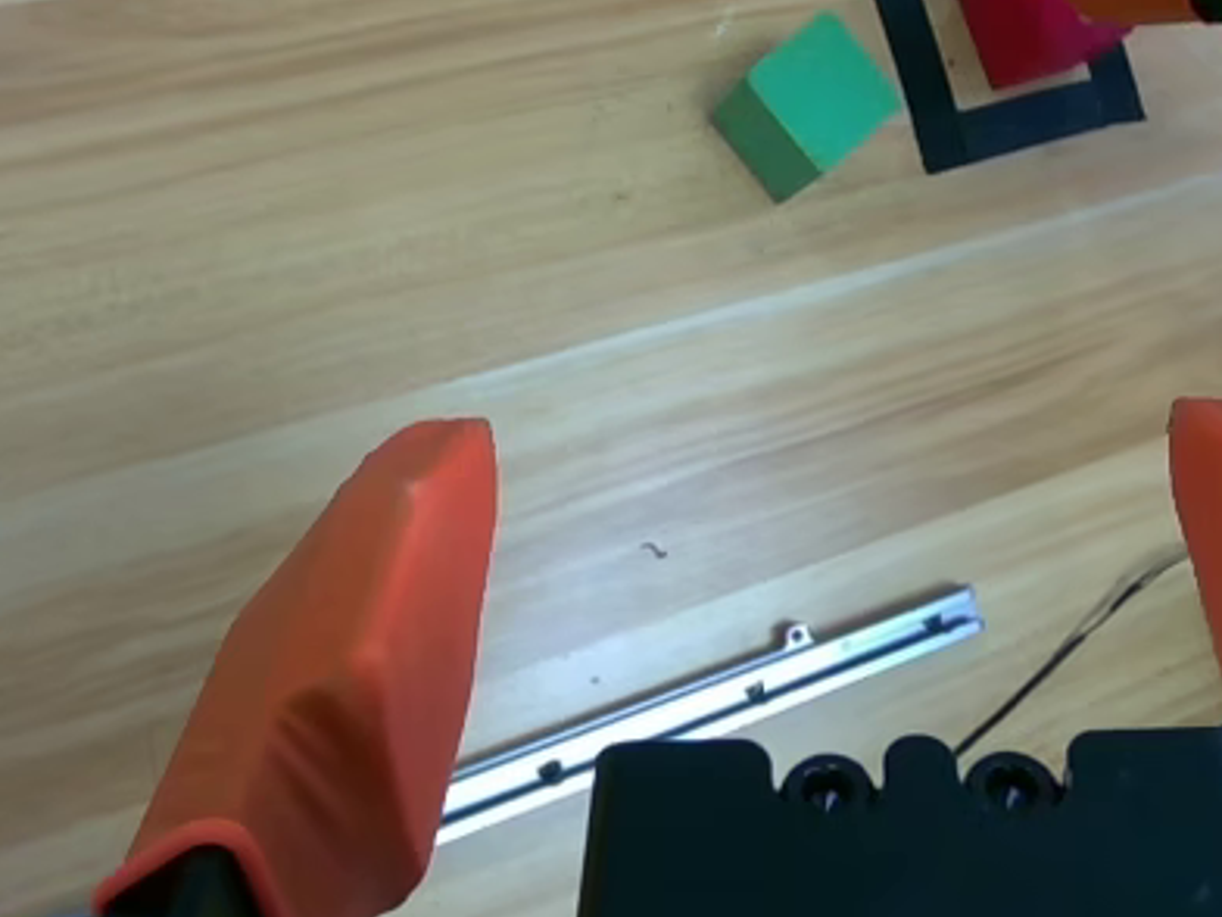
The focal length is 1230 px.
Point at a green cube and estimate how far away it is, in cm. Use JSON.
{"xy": [815, 98], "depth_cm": 38.9}
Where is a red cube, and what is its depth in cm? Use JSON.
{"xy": [1030, 35], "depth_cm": 42.9}
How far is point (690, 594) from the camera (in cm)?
39.9
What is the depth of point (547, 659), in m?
0.38
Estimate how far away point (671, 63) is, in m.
0.42
